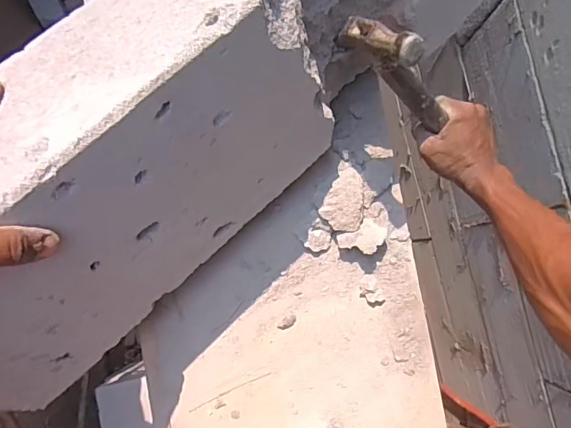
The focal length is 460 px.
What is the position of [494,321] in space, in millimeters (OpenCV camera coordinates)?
(422, 218, 888)

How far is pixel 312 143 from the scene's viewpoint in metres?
0.44

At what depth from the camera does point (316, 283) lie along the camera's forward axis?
0.50 m

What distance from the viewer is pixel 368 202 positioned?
19.61 inches

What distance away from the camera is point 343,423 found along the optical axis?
0.48 m

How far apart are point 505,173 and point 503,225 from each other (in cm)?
7.6

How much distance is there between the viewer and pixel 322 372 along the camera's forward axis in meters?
0.49

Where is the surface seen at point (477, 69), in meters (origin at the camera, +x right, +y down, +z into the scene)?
(0.320, -0.241, 0.743)

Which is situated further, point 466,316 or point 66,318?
point 466,316

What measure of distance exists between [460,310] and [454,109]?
71.2cm

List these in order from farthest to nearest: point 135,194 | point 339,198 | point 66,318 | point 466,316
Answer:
point 466,316
point 339,198
point 66,318
point 135,194

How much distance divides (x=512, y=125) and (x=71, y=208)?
61.3 centimetres

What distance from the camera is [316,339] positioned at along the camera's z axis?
491mm

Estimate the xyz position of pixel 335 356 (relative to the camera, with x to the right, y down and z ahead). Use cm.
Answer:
(5.5, 15.3, 49.2)

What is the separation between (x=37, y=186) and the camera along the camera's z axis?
0.28 m

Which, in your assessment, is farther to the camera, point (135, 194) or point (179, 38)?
point (135, 194)

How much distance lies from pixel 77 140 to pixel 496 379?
0.95 m

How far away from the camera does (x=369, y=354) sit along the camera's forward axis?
0.49 metres

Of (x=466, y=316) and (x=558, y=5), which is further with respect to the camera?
(x=466, y=316)

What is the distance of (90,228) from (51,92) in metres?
0.09

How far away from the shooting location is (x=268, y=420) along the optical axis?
0.48 meters

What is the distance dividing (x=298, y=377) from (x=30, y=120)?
341 millimetres

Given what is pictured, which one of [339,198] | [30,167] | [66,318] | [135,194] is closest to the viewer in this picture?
[30,167]
